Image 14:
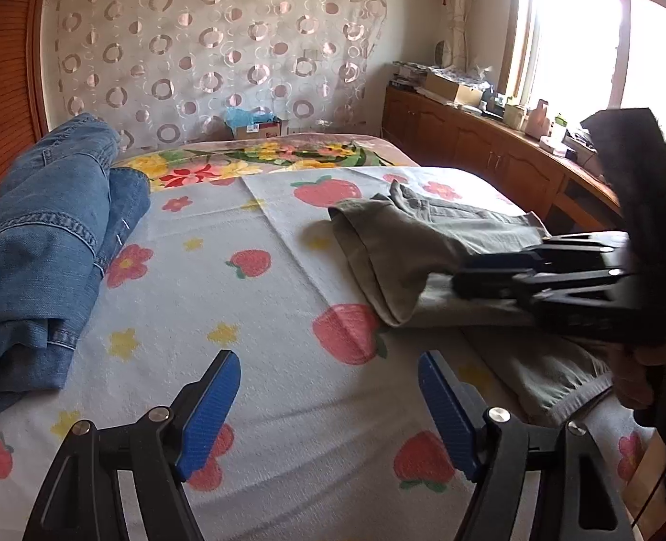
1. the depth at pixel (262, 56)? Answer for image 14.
144 centimeters
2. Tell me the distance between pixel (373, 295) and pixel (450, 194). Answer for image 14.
23 centimeters
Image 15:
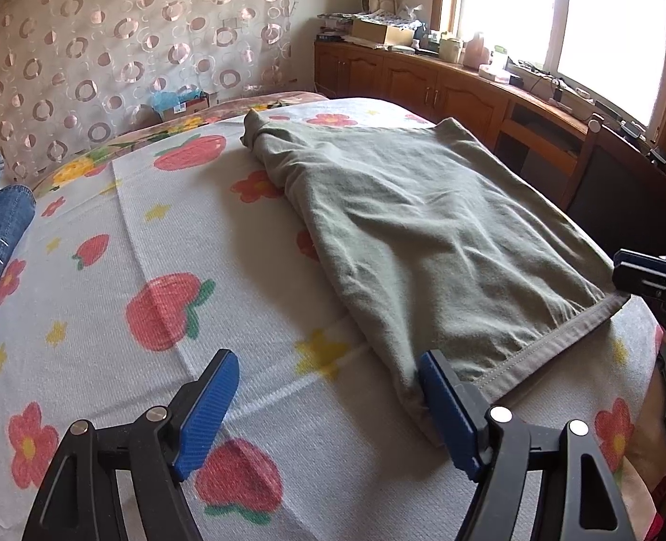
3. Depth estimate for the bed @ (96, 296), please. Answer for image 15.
13 centimeters
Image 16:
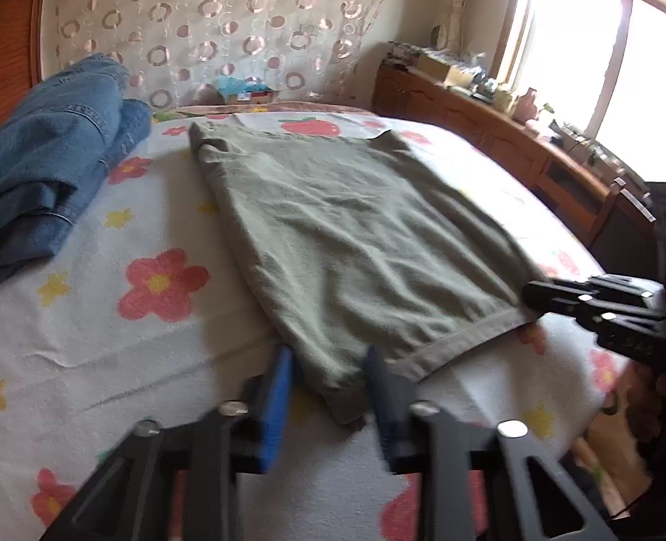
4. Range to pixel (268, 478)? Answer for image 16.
9 centimeters
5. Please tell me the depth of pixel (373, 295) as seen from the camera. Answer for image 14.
21 centimeters
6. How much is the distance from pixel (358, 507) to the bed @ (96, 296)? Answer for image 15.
17 centimeters
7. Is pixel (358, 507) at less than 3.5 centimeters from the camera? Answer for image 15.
No
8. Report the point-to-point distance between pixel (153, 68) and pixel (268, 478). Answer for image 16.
205 centimeters
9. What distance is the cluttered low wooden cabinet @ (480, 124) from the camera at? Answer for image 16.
125 centimeters
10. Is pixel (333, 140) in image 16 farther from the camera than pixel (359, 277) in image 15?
Yes
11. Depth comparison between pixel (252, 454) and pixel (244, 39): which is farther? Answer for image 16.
Pixel (244, 39)
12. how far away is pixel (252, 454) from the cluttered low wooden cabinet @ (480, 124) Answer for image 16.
163 centimeters
